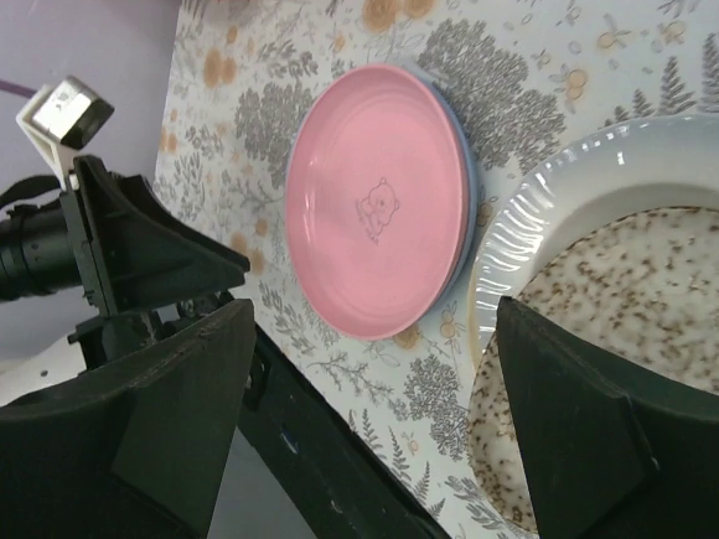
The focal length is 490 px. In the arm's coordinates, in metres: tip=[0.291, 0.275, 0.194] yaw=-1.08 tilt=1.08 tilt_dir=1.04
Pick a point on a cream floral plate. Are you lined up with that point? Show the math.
Cream floral plate: at (670, 288)
Spot straight below the gripper: (569, 280)
Error right in the picture ≈ 0.044 m
Error up in the picture ≈ -0.002 m
Picture right, in the arm's axes = (cos(yaw), sin(yaw)) = (cos(-1.08), sin(-1.08)) = (0.471, -0.882)
Picture up, in the arm's axes = (-sin(yaw), cos(yaw)) = (0.882, 0.471)
Move = error right · picture right + error up · picture up = 0.044 · (0.471, -0.882) + (-0.002) · (0.882, 0.471) = (0.019, -0.040) m
Target = tip + move = (0.291, 0.275) + (0.019, -0.040) = (0.310, 0.235) m
Length of the move = √(0.019² + (-0.040)²) = 0.044 m
Lined up (within 0.02 m)? 0.044 ≥ 0.02, so no
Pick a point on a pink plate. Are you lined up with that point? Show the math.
Pink plate: at (377, 174)
Spot straight below the gripper: (569, 280)
Error right in the picture ≈ -0.159 m
Error up in the picture ≈ 0.070 m
Picture right, in the arm's axes = (cos(yaw), sin(yaw)) = (cos(-1.08), sin(-1.08)) = (0.471, -0.882)
Picture up, in the arm's axes = (-sin(yaw), cos(yaw)) = (0.882, 0.471)
Move = error right · picture right + error up · picture up = -0.159 · (0.471, -0.882) + 0.070 · (0.882, 0.471) = (-0.013, 0.173) m
Target = tip + move = (0.291, 0.275) + (-0.013, 0.173) = (0.278, 0.448) m
Length of the move = √((-0.013)² + 0.173²) = 0.173 m
Lined up (within 0.02 m)? 0.173 ≥ 0.02, so no
